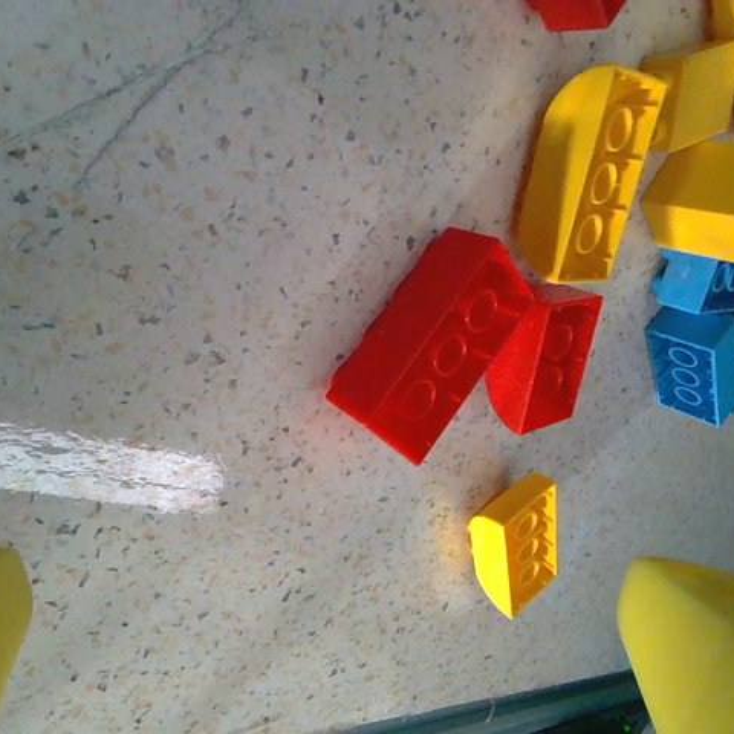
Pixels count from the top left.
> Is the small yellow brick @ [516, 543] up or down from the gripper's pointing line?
Move down.
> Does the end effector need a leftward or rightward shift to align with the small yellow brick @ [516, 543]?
Right, no doubt.
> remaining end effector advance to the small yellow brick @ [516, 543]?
0.115 meters in the pointing direction.
